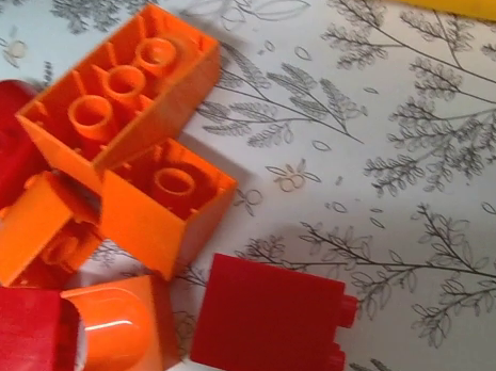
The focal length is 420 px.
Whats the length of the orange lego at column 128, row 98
7.0 centimeters
